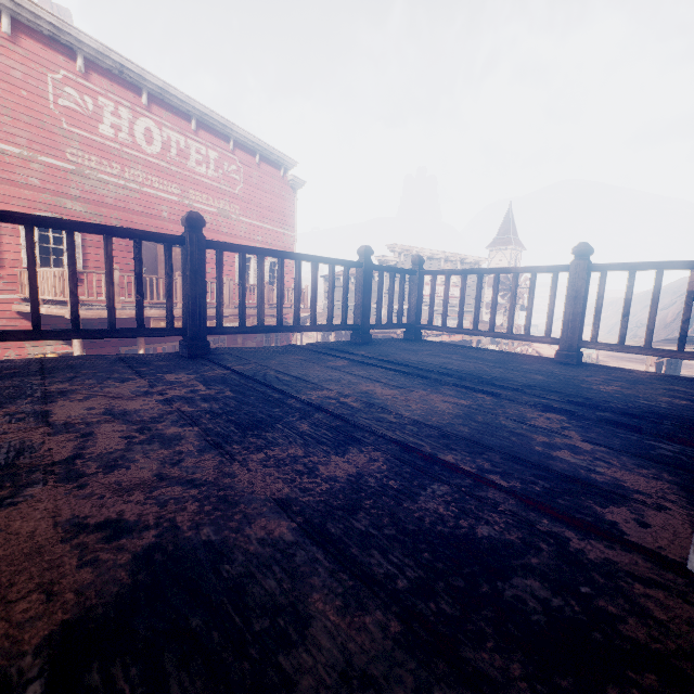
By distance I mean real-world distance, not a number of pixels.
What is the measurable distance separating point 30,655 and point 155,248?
14850 millimetres

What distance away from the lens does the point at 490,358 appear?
3359 mm

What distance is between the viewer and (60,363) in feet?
7.33

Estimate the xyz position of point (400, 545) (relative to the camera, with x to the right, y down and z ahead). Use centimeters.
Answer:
(11, 42, 74)

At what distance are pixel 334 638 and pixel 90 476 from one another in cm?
78

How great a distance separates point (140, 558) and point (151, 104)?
54.1 ft

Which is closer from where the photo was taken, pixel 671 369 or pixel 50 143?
pixel 50 143

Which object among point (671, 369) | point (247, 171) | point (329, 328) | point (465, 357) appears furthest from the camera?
point (671, 369)

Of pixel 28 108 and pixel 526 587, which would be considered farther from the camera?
pixel 28 108

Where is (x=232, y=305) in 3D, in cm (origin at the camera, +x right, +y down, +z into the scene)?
(-423, -154, 1284)

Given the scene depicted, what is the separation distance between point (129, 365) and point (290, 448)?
169 centimetres

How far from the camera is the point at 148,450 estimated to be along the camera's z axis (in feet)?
3.58

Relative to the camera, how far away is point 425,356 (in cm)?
330

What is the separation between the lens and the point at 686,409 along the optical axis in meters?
1.87

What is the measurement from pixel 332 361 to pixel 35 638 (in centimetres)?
242

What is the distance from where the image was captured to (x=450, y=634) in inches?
21.2

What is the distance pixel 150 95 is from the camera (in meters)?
12.5

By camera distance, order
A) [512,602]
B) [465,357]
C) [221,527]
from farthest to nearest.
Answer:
[465,357], [221,527], [512,602]

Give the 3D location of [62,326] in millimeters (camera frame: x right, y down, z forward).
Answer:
(-8972, -632, 10938)

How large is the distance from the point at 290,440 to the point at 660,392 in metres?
2.47

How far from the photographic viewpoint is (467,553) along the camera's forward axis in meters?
0.73

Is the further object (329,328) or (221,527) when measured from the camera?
(329,328)

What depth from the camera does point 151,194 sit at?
1292 cm
